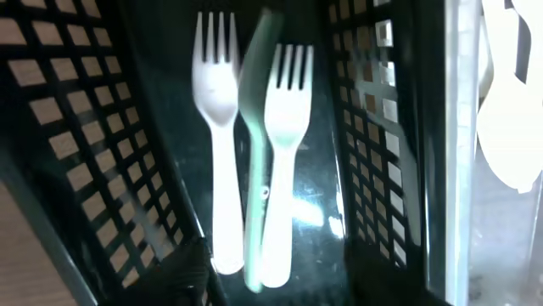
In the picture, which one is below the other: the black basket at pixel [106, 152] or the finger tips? The finger tips.
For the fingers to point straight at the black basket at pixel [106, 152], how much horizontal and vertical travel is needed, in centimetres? Left: 6.6 centimetres, up: 2.4 centimetres.
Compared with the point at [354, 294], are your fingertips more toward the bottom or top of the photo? Top.
